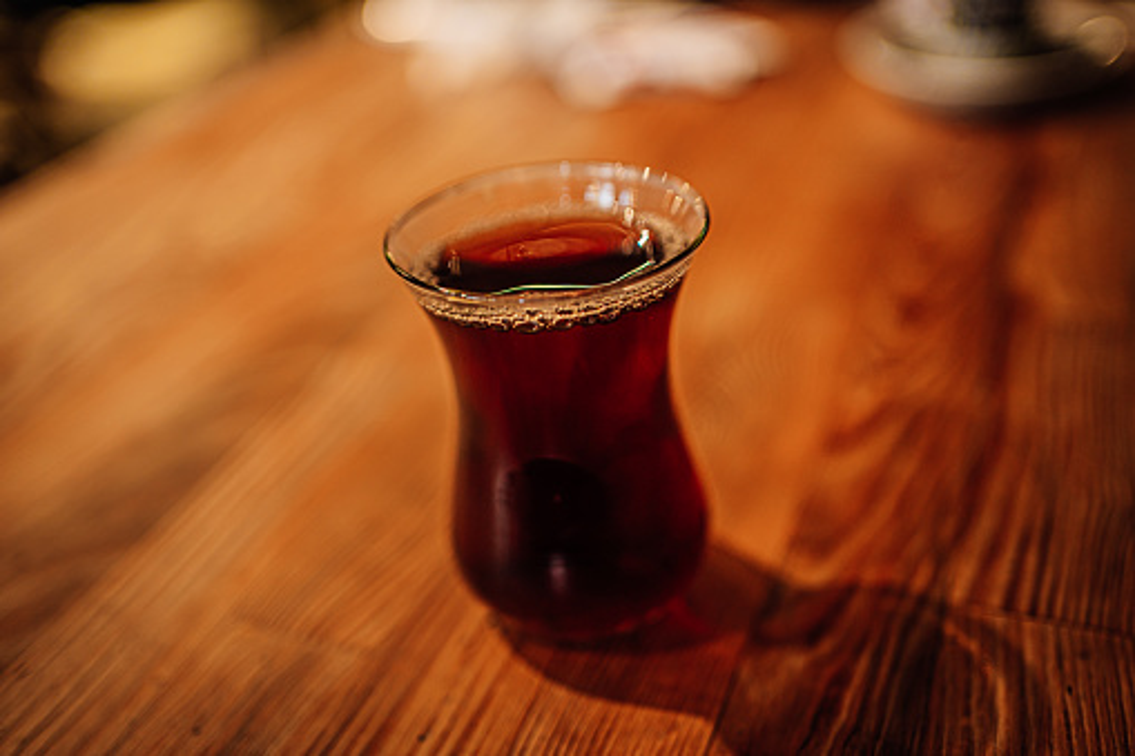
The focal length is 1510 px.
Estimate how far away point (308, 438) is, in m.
0.374
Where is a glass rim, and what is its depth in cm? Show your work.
Pixel: (547, 288)
Edge pixels: (384, 250), (707, 212)
Size in the image = √((707 - 384)² + (250 - 212)²) = 325 px
Real size ≈ 5.8 cm
Distance from the camera = focal length × real size / size in the image = 1510 × 5.8 / 325 = 26.9 cm
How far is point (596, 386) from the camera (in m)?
0.283
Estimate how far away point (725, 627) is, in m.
0.303
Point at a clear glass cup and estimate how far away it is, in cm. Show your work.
Pixel: (567, 404)
Edge pixels: (545, 163), (589, 636)
Size in the image = √((589 - 545)² + (636 - 163)²) = 475 px
Real size ≈ 9.2 cm
Distance from the camera = focal length × real size / size in the image = 1510 × 9.2 / 475 = 29.2 cm
